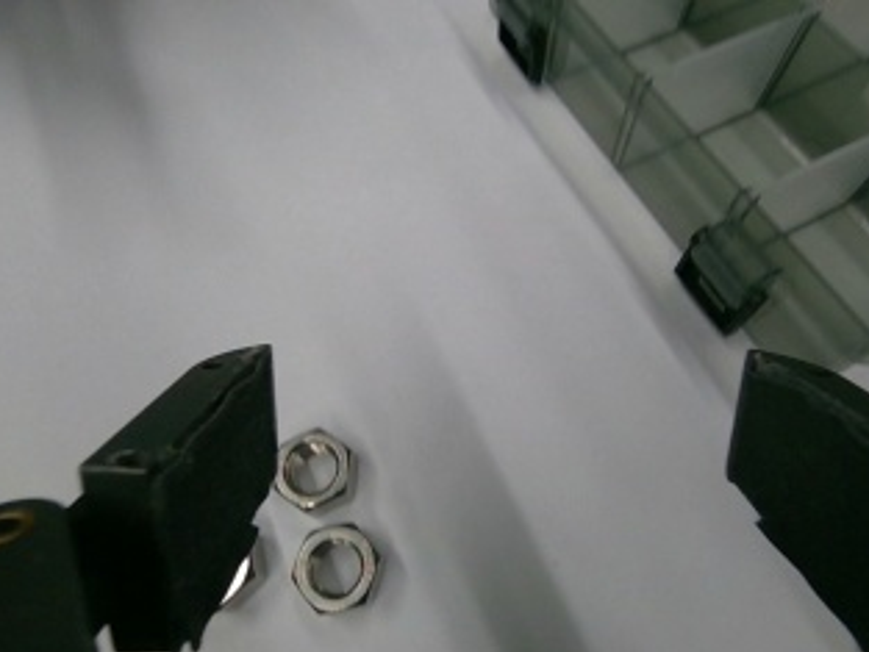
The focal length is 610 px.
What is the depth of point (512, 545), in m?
0.164
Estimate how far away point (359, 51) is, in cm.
24.6
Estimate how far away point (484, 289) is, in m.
0.197
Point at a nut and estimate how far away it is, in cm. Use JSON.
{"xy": [328, 603], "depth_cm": 15.4}
